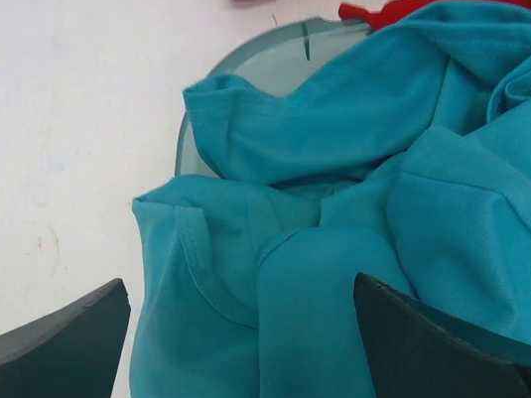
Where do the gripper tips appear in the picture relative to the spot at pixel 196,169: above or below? below
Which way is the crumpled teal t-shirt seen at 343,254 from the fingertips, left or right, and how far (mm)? 47mm to the right
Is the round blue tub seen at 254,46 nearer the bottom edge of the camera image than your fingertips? no
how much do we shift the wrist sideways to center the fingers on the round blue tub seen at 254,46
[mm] 7mm to the right
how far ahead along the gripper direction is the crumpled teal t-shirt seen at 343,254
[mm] roughly 27mm
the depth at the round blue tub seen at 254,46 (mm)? roughly 225mm
